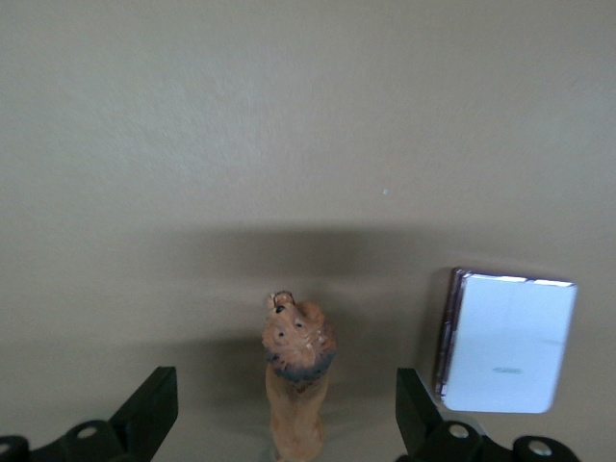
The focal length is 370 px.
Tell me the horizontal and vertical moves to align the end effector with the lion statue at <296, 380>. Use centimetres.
Right 0.4 cm / down 0.2 cm.
